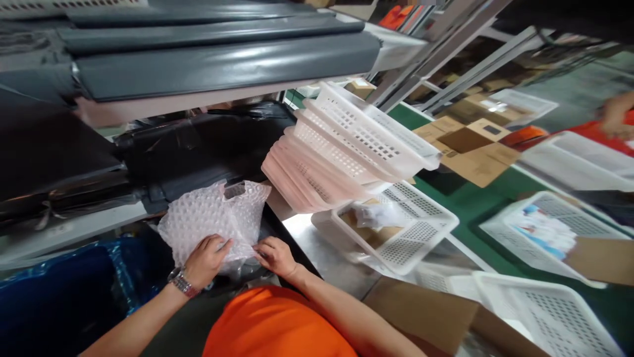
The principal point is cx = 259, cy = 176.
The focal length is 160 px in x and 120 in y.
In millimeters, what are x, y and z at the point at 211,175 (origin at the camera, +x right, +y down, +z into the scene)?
(-208, -8, 672)

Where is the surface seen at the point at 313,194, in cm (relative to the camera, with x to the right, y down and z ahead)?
(14.9, 6.4, 43.4)

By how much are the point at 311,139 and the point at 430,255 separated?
927 mm

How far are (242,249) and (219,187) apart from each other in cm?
26.4

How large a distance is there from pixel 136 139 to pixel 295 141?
2.662ft

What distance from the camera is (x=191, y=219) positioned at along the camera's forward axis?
0.51m

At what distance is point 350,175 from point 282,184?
233 millimetres

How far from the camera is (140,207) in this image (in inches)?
25.57

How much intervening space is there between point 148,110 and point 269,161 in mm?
385

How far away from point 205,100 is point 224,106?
2.799 feet

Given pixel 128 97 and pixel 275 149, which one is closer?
pixel 128 97

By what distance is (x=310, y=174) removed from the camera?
43.9 cm

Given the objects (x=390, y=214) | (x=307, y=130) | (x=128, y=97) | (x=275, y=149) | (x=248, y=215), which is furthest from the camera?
(x=390, y=214)

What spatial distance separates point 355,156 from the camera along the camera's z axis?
0.31 meters

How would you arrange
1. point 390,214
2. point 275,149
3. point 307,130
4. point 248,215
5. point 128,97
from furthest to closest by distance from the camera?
point 390,214
point 248,215
point 275,149
point 307,130
point 128,97

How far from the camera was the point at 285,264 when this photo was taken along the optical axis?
394 mm

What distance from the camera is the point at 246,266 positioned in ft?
2.54

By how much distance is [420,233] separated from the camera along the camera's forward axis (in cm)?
64.6

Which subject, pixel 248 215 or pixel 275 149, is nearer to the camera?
pixel 275 149

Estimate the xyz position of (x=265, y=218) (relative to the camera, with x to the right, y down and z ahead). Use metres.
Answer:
(0.027, 0.271, 0.764)

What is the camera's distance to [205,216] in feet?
1.65

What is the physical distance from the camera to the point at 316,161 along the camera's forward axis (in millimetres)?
399

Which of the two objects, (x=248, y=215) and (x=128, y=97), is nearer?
(x=128, y=97)
